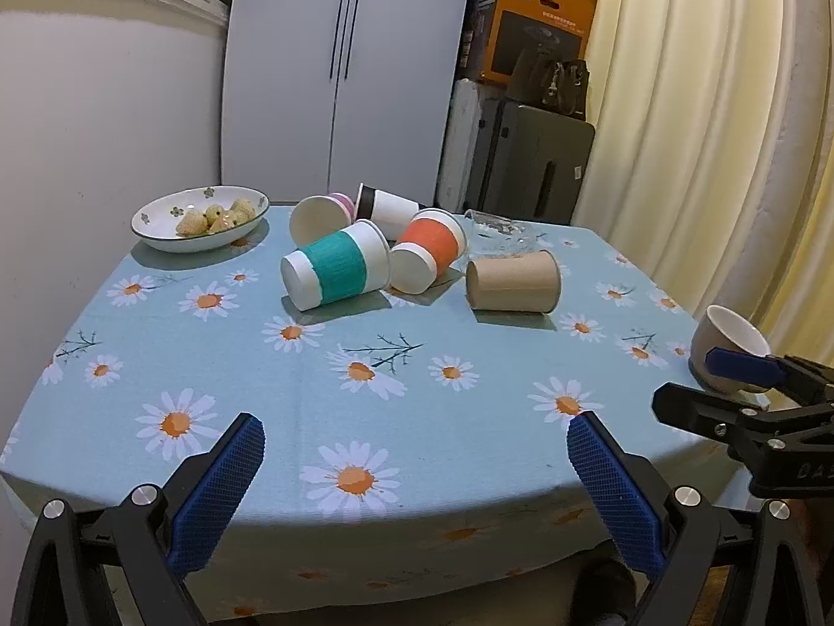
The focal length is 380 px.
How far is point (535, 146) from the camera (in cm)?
119.0
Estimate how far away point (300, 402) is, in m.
0.26
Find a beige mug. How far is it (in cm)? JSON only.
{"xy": [714, 328], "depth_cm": 31.6}
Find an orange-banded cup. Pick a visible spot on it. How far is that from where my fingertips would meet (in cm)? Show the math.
Where the fingertips would meet: at (417, 410), depth: about 13.1 cm
Orange-banded cup: at (432, 243), depth: about 39.2 cm
Ahead = object depth - fingertip depth = 39.2 - 13.1 = 26.1 cm
Right of the fingertips: about 1.5 cm
Down from the fingertips: about -10.6 cm
Straight-line distance = sqrt(ahead^2 + right^2 + down^2) = sqrt(26.1^2 + 1.5^2 + (-10.6)^2) = 28.2 cm
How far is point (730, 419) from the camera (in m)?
0.11
